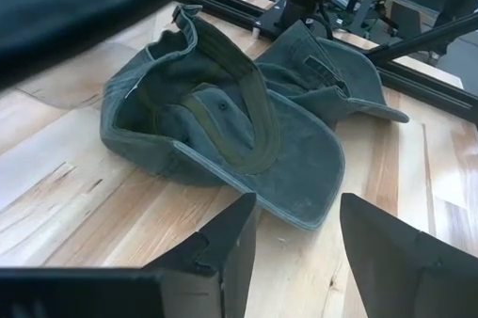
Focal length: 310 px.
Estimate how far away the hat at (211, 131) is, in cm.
29.5
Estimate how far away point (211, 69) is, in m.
0.373
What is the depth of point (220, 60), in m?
0.372
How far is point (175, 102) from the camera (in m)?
0.300
